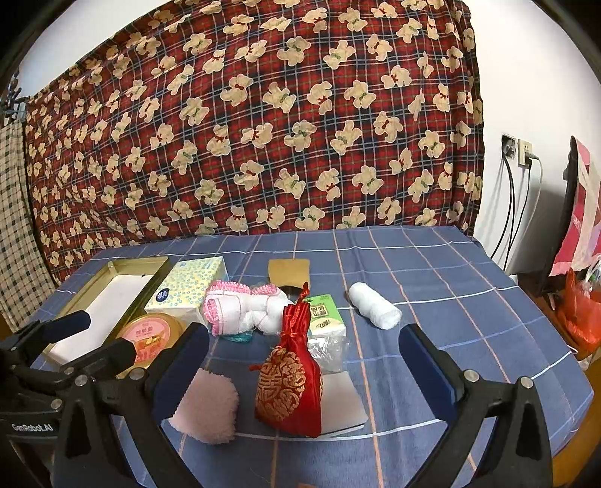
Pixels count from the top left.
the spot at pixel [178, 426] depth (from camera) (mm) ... 147
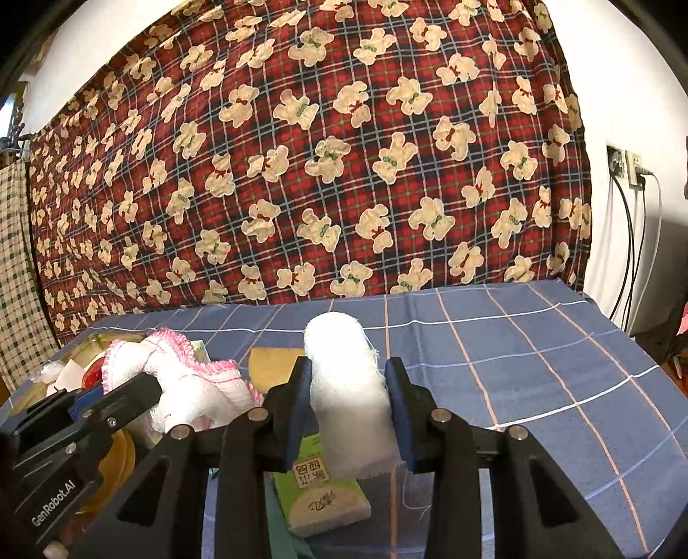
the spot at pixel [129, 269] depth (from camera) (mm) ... 454
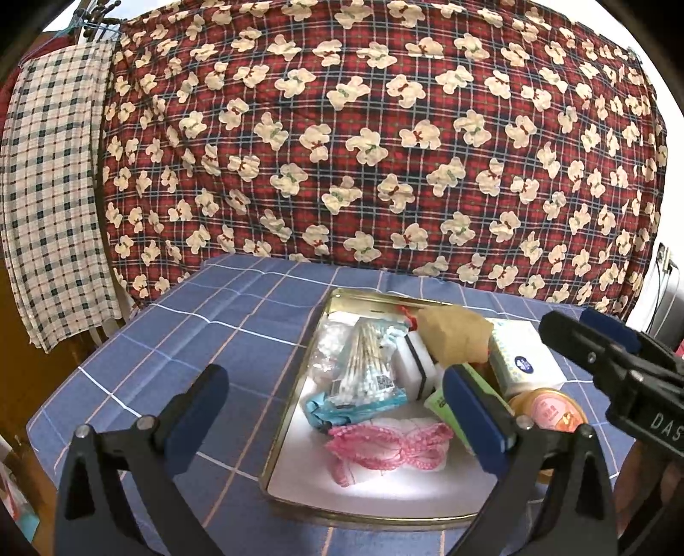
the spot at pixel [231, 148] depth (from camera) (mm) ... 455
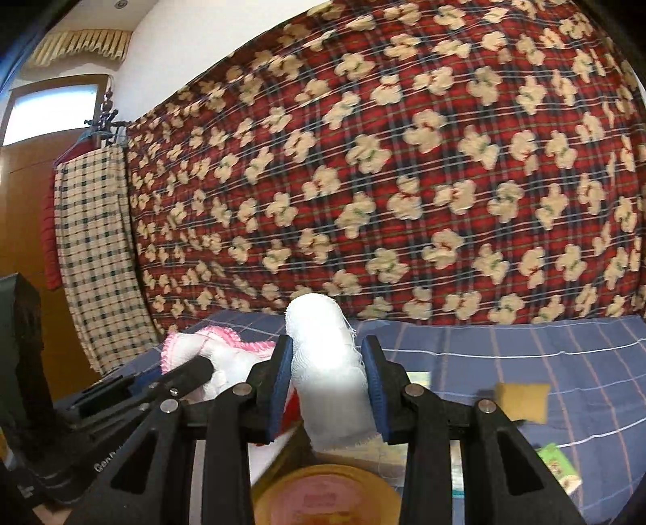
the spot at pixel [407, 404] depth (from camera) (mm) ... 73
